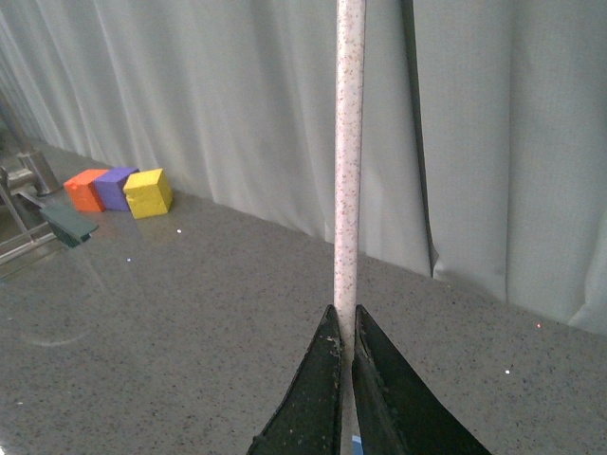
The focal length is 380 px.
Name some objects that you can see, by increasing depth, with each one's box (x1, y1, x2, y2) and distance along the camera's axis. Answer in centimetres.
gray curtain: [0, 0, 607, 334], 51.0 cm
yellow cube: [123, 169, 173, 219], 65.9 cm
purple cube: [93, 167, 138, 211], 68.2 cm
orange cube: [64, 170, 107, 212], 69.7 cm
metal faucet: [0, 91, 62, 196], 81.5 cm

